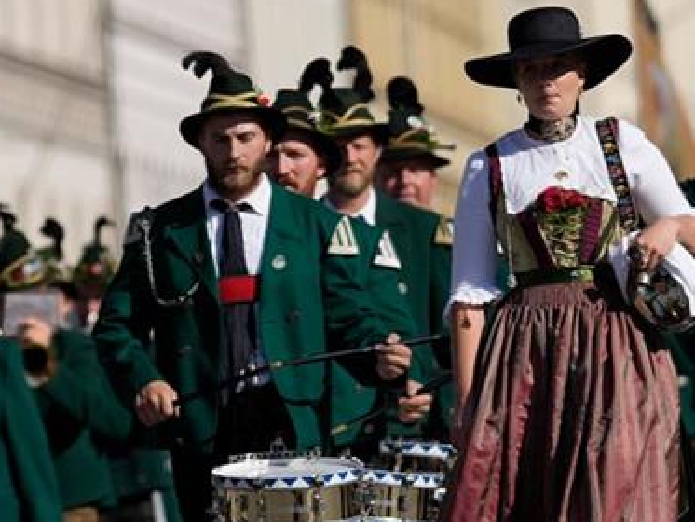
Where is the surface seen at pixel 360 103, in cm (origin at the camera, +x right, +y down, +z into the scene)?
(5, -60, 2247)

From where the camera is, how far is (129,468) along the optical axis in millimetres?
26166

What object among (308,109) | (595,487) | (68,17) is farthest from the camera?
(68,17)

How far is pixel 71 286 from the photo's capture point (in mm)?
27442

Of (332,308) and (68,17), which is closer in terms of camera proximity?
(332,308)

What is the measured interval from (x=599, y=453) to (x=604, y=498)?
131 mm

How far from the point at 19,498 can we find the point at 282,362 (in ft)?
13.0

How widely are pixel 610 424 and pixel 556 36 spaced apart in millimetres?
1151

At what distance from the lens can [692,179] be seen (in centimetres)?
1947

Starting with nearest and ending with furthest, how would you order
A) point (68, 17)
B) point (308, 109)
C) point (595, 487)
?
point (595, 487) → point (308, 109) → point (68, 17)

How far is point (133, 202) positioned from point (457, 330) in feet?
202

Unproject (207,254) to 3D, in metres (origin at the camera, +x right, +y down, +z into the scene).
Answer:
(-0.46, -0.02, 19.29)

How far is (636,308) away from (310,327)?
2475 millimetres

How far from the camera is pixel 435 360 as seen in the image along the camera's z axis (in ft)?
69.8

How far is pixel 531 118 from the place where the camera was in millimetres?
17121

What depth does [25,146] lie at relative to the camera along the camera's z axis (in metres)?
72.3

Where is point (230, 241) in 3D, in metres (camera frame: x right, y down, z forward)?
(-0.38, -0.06, 19.25)

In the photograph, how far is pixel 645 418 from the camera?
17.0 metres

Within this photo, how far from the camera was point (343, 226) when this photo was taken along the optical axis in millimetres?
19416

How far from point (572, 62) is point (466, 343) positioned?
0.88 m

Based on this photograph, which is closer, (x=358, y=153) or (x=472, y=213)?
(x=472, y=213)

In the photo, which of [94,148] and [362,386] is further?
[94,148]

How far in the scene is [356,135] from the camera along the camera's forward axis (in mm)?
21920
